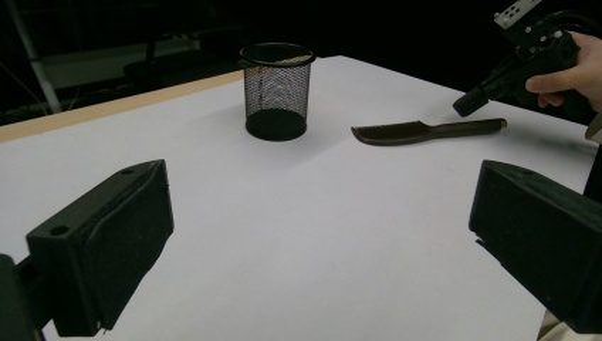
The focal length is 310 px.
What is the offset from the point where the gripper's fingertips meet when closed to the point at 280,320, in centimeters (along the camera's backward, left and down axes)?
(-9.4, 2.3, 9.8)

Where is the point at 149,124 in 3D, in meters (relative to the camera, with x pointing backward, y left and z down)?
(-0.409, 0.201, -0.062)

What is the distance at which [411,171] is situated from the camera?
356 mm

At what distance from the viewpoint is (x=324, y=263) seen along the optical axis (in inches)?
9.63

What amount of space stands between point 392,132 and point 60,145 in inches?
16.05

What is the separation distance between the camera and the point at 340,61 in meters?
0.686

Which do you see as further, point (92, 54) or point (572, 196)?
point (92, 54)

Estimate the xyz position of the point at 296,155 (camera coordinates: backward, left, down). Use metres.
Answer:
(-0.369, 0.006, -0.018)

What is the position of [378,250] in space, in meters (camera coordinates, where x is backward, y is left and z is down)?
(-0.258, -0.065, 0.067)

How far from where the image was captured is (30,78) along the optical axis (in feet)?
4.582

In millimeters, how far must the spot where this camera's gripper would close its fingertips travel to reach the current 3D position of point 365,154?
279

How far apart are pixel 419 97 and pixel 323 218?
36.8 cm

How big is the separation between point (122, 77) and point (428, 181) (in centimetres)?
168.6

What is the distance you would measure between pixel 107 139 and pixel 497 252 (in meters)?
0.410

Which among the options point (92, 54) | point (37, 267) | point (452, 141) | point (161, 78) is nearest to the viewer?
point (37, 267)

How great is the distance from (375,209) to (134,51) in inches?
65.85

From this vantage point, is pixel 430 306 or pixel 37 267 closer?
pixel 37 267

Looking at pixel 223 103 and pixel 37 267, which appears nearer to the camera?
pixel 37 267

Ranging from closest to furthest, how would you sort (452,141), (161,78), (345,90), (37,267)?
(37,267) < (452,141) < (345,90) < (161,78)

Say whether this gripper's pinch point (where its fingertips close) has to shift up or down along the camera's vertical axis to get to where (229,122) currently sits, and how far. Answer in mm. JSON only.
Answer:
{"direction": "up", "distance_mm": 68}

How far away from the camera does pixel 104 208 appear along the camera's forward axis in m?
0.064

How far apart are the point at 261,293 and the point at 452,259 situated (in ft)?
0.518

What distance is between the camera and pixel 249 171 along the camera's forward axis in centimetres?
33.7

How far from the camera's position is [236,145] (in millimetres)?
379

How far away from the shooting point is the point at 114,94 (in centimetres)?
186.6

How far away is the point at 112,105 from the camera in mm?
487

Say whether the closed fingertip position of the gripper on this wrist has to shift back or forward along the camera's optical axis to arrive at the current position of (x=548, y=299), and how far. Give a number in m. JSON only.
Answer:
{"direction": "back", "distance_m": 0.039}
